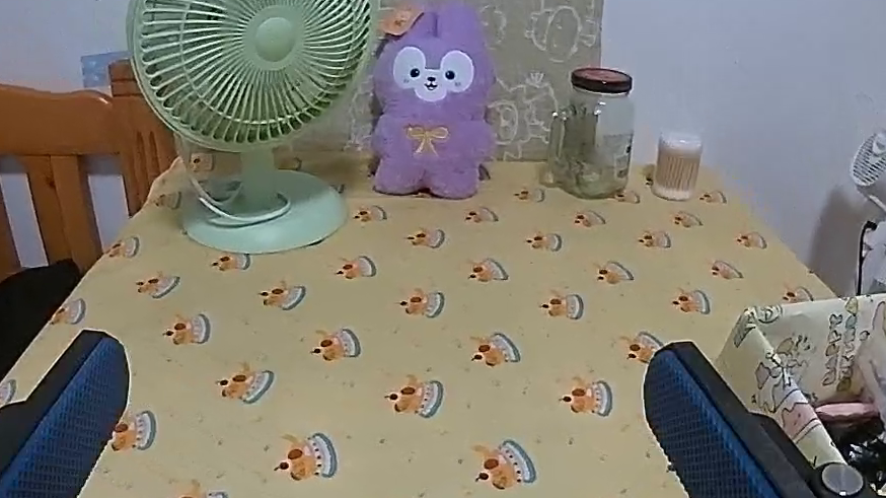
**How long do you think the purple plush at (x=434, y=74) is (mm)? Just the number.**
224

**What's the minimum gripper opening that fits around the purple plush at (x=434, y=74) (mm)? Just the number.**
126

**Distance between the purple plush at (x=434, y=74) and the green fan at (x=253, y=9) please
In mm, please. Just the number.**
272

